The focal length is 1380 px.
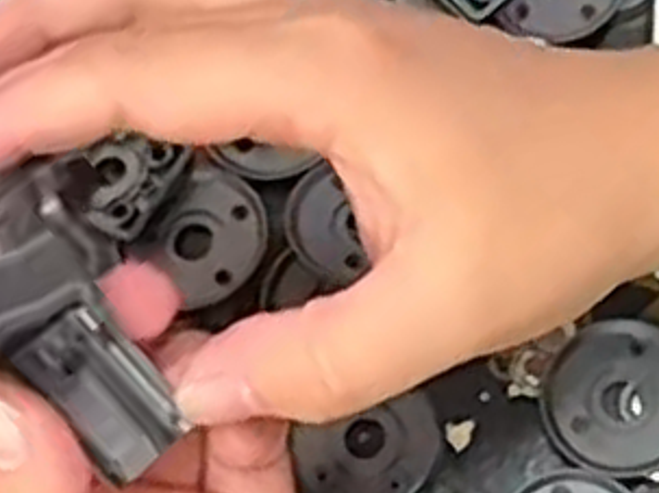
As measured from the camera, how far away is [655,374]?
373mm

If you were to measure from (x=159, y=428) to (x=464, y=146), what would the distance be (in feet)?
0.276

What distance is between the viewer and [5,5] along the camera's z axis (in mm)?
305

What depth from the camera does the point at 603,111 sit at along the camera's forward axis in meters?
0.275

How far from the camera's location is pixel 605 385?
375 millimetres

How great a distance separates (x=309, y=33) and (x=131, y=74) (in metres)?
0.034

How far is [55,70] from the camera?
0.855 feet

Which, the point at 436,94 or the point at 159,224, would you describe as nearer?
the point at 436,94

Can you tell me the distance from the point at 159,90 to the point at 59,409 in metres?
0.064

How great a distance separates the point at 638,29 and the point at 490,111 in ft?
0.508

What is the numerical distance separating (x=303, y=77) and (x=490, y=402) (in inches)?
5.92

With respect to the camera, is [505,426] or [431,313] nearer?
[431,313]

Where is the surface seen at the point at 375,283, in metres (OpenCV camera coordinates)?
(0.009, 0.007, 0.263)

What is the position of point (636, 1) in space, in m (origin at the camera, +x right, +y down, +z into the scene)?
(0.091, -0.074, 0.407)

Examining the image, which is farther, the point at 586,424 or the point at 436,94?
the point at 586,424

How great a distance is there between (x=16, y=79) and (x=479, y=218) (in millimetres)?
90

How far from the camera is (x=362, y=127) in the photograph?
0.264m

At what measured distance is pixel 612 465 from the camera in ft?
1.207

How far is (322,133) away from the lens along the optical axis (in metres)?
0.264

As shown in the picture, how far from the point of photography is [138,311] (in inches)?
11.15

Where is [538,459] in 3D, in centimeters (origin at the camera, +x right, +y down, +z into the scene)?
(5.7, 5.8, 37.4)
